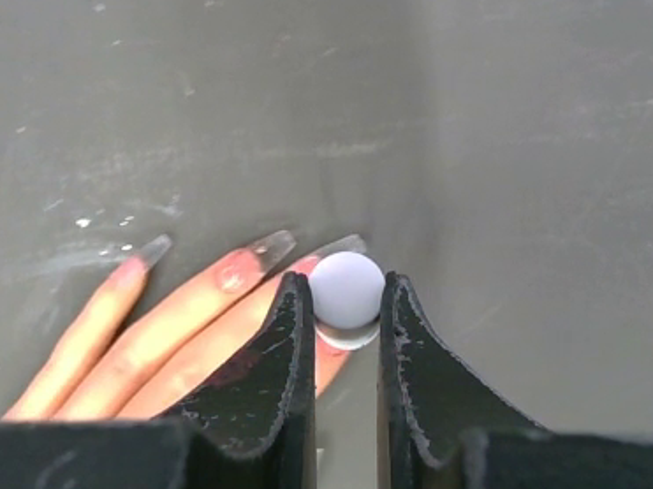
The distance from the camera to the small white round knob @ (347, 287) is 13.0 centimeters.
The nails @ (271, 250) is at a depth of 19.5 centimeters.
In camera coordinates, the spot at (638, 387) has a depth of 18.5 centimeters.
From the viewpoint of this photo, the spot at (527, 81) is 17.2 centimeters away.
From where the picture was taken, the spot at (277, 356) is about 10.0 centimeters away.
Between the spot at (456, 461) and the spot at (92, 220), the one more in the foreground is the spot at (456, 461).
